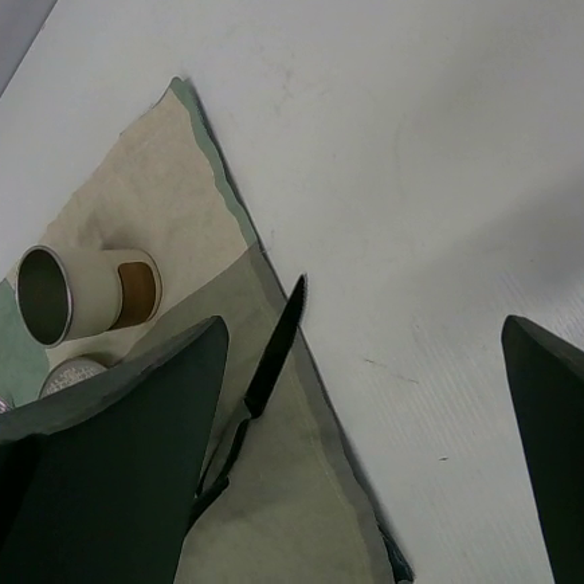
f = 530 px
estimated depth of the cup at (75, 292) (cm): 37.3
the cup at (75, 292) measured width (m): 0.065
